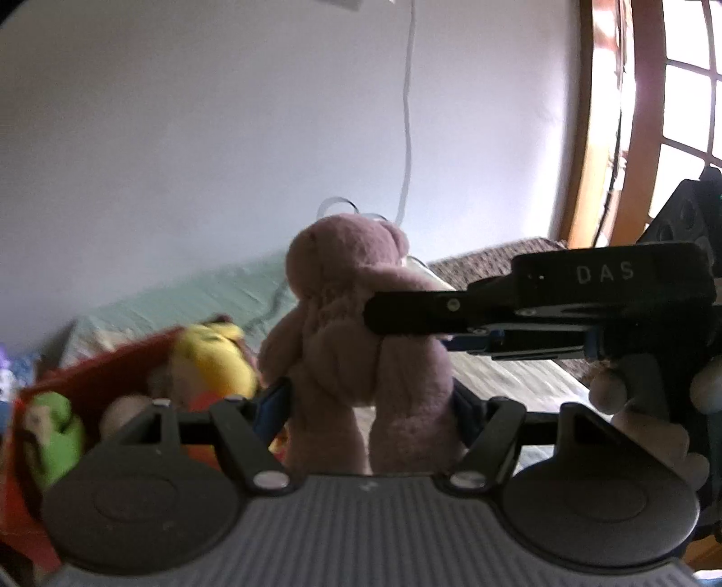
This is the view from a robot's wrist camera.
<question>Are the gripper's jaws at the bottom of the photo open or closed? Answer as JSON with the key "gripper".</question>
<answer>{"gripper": "open"}</answer>
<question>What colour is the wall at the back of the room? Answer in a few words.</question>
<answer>White or pale grey</answer>
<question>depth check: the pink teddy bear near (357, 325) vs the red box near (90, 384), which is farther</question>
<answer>The red box</answer>
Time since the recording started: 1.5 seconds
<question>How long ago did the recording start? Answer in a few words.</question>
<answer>1.5 seconds</answer>
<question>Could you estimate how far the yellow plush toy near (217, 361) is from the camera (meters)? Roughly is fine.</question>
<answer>0.24 m</answer>
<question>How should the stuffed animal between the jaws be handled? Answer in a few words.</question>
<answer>Grip it gently around its body</answer>
